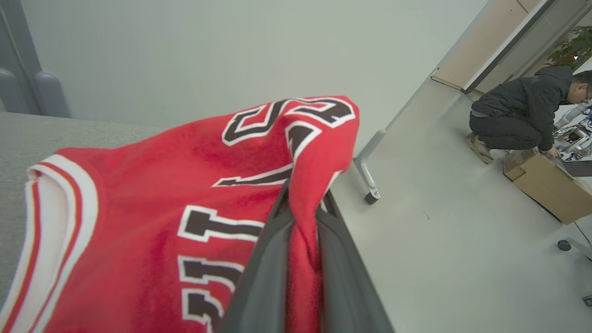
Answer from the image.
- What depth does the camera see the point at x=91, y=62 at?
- 44.7 centimetres or so.
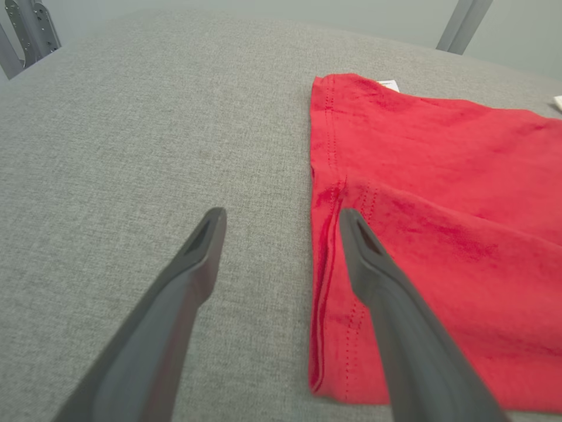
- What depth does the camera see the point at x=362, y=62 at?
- 29.3 centimetres or so.
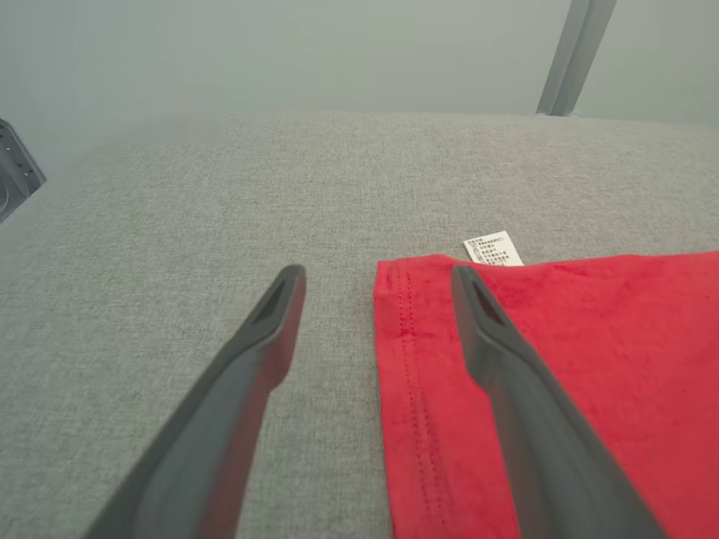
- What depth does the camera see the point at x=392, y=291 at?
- 17.2 centimetres or so.
